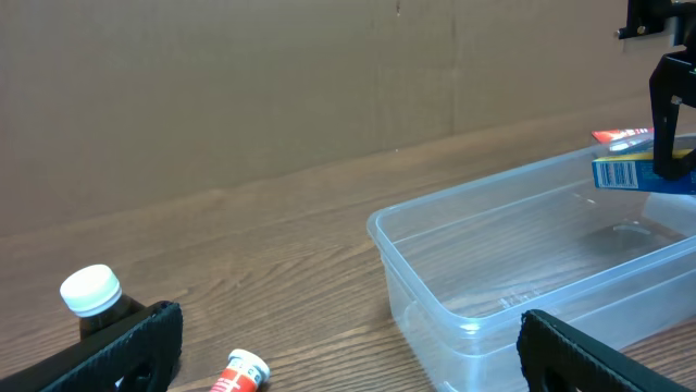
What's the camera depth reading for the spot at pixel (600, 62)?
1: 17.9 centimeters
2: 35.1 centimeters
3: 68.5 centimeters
3: 68.5 centimeters
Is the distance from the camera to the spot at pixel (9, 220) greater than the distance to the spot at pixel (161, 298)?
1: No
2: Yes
2: Yes
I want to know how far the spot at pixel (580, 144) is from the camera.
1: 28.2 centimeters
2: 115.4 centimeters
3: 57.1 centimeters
3: 57.1 centimeters
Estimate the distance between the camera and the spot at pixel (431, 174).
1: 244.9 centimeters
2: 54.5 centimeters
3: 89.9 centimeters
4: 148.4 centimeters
2: 54.5 centimeters
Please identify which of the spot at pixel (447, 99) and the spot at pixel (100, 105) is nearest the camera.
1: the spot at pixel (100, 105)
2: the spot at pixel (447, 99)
1: the spot at pixel (100, 105)
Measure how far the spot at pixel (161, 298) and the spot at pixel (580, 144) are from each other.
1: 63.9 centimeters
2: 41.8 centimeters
1: 63.9 centimeters
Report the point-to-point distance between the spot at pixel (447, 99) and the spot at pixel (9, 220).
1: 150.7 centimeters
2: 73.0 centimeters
2: 73.0 centimeters
